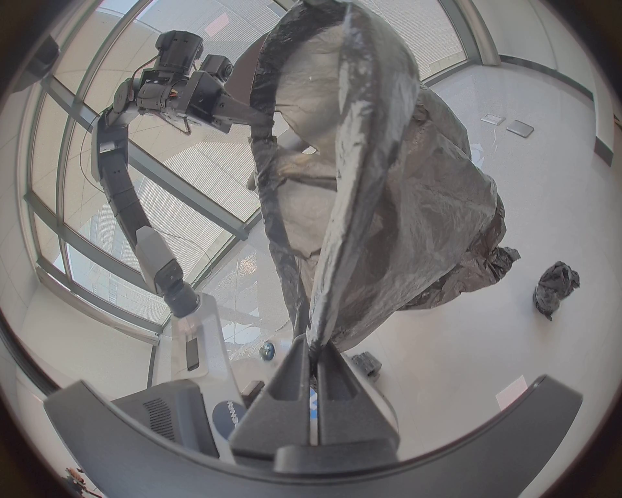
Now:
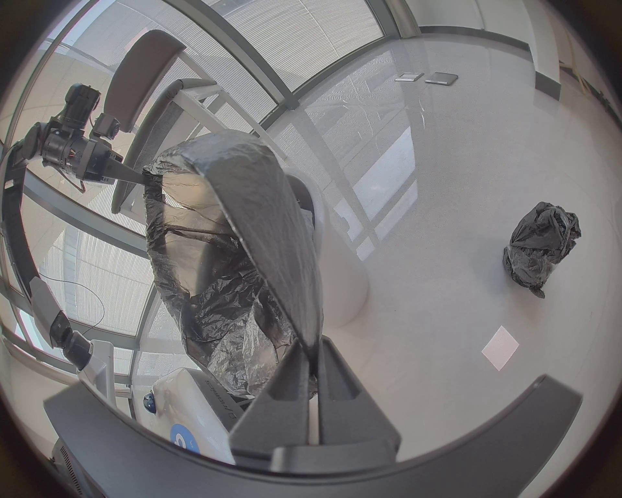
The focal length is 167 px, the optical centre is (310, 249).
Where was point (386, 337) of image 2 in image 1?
[450, 327]
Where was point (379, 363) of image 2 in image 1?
[441, 344]
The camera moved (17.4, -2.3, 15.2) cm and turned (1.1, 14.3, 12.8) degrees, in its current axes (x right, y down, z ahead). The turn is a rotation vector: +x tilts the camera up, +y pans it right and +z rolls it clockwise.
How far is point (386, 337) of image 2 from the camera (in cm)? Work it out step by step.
Match in image 1: (450, 327)
Lens distortion: too large to triangulate
Estimated depth ≈ 26.7 cm
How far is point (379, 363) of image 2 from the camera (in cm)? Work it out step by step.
Match in image 1: (441, 344)
Lens distortion: too large to triangulate
Estimated depth ≈ 25.5 cm
